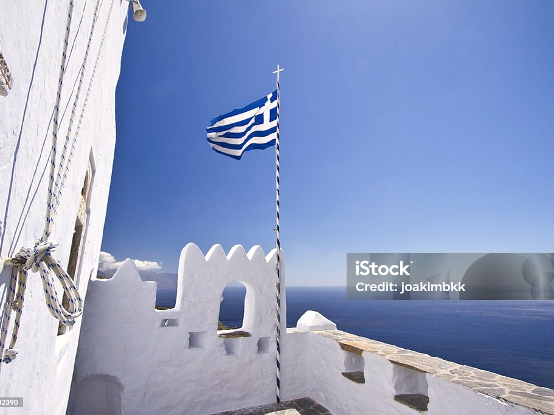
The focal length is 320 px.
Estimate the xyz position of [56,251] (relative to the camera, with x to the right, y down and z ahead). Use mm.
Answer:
(-1567, 318, 2334)

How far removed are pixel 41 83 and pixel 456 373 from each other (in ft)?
12.8

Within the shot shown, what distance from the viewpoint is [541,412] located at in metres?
2.18

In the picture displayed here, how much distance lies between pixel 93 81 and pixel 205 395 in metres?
4.27

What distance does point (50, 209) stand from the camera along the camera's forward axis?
1665mm

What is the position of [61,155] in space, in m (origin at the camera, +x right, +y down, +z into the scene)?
(-1.36, -0.33, 2.06)

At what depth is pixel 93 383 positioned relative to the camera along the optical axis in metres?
4.43

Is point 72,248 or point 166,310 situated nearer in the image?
point 72,248

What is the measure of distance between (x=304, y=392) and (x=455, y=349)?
40.6m

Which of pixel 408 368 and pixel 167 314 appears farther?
pixel 167 314

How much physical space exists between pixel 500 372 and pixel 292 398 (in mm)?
33114

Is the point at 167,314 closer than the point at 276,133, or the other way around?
the point at 167,314

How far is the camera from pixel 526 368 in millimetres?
30163

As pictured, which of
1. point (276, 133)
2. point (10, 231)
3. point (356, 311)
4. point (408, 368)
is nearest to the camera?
point (10, 231)

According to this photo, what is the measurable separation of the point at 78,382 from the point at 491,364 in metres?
36.9

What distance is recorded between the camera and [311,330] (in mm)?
5441

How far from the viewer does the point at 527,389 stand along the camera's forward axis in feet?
8.60

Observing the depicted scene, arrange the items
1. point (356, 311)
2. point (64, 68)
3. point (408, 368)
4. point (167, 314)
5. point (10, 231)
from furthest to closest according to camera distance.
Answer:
point (356, 311)
point (167, 314)
point (408, 368)
point (64, 68)
point (10, 231)

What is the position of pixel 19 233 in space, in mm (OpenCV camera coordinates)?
(-1140, 114, 1454)

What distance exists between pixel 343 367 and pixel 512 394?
235cm

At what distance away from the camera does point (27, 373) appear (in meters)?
1.87

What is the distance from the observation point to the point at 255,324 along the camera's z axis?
510cm

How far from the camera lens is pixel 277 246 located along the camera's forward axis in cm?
535
